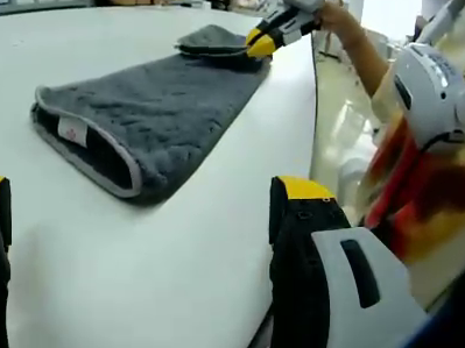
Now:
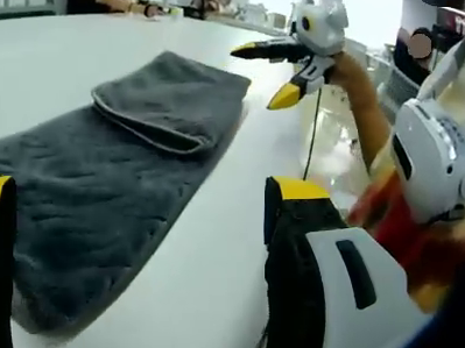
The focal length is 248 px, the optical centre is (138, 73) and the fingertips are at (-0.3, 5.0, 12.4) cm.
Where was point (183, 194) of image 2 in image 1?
[214, 131]
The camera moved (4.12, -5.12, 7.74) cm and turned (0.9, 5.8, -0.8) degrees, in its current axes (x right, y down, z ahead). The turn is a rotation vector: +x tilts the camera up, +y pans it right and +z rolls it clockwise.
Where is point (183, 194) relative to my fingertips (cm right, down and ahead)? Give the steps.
Same point in image 1: (214, 131)
Lens distortion: too large to triangulate
Depth by eye ≈ 19.0 cm
Right of the camera ≈ 3.8 cm
Down from the camera ≈ 10.3 cm
From the fingertips = (right, down, depth) - fingertips = (3.8, 10.3, 19.0) - (-0.3, 5.0, 12.4) = (4.1, 5.3, 6.6) cm
Between the fingers? no
